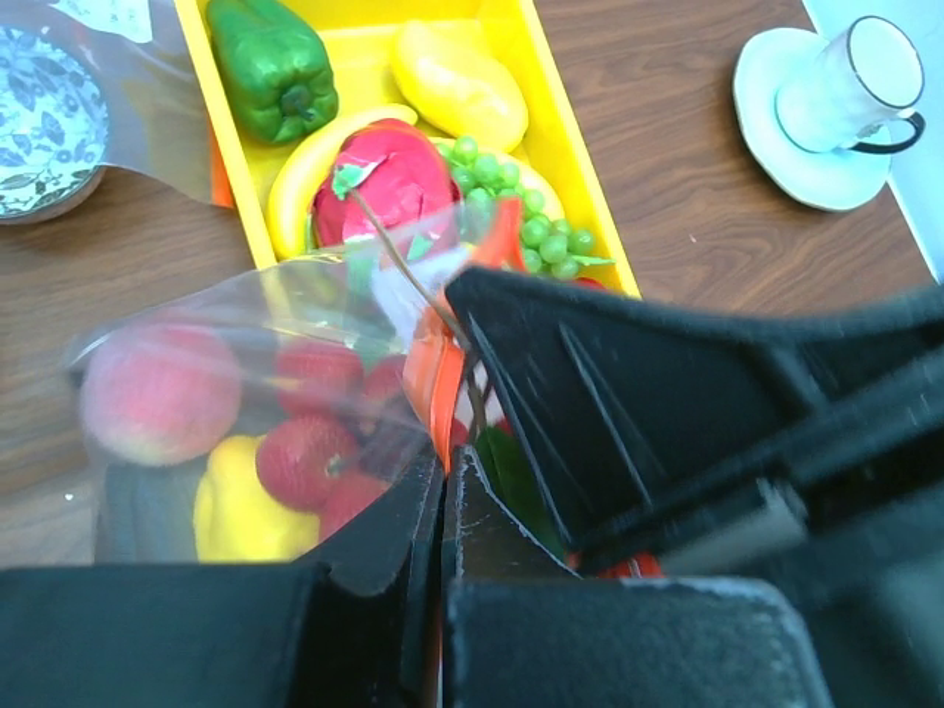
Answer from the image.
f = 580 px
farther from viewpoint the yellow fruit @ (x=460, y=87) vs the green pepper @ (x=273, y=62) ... the yellow fruit
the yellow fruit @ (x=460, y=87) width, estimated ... 6.1 centimeters
